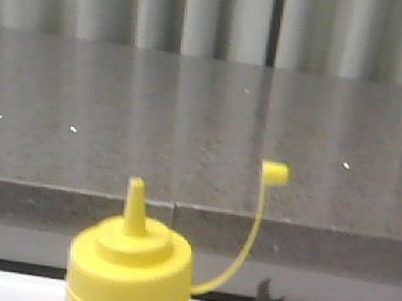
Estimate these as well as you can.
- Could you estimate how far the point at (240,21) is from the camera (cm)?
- 112.0 centimeters
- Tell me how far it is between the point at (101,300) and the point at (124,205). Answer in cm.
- 24.8 centimeters
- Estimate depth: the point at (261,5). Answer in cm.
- 110.2 centimeters
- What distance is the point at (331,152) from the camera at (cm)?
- 71.1 centimeters
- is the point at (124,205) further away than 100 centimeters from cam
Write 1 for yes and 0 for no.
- 0
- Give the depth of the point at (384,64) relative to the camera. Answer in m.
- 1.115 meters
